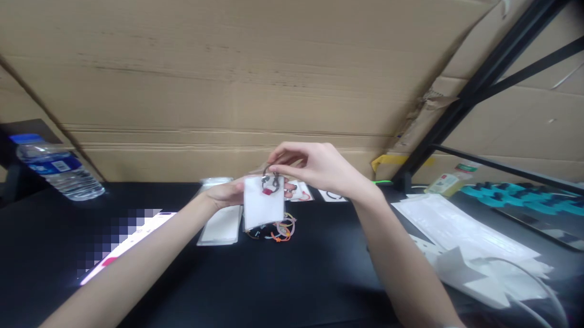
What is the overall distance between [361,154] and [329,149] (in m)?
0.38

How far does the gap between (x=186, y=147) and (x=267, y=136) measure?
0.24 meters

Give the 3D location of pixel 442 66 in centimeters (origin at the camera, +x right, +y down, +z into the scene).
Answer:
(36.0, -31.0, 37.1)

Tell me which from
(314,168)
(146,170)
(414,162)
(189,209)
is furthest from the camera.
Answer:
(414,162)

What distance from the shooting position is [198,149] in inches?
16.58

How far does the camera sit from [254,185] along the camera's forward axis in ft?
0.76

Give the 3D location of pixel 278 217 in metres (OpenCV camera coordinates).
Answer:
(-0.025, 0.125, 0.264)

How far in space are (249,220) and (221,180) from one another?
24.7cm

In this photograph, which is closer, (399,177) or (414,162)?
(414,162)

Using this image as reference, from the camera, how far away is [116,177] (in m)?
0.43

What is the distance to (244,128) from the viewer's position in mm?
404

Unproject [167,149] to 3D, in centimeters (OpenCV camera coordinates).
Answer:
(-36.6, -5.7, 40.7)

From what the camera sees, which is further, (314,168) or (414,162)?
(414,162)

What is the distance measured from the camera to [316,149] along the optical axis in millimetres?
193

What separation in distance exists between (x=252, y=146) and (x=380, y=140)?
0.42m

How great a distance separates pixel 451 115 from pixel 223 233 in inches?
27.68

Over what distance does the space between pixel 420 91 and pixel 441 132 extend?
0.17 meters

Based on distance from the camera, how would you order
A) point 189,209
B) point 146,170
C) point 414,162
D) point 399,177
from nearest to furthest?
point 189,209, point 146,170, point 414,162, point 399,177

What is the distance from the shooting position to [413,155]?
52.4cm

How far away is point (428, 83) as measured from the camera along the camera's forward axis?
40.0 cm

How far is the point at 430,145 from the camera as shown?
49.4 cm

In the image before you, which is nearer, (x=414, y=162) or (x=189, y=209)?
(x=189, y=209)

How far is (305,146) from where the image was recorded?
0.20 metres
